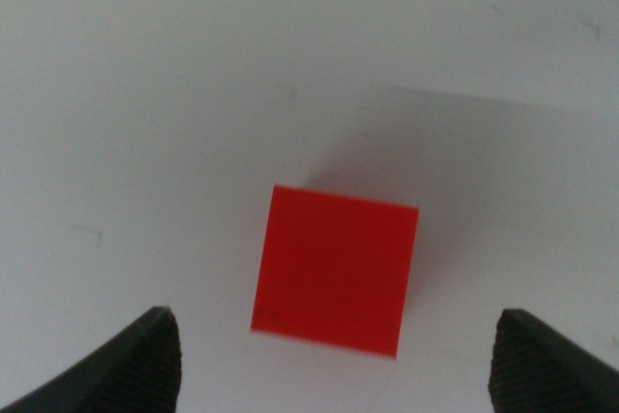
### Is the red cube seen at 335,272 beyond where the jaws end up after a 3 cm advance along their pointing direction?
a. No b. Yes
b

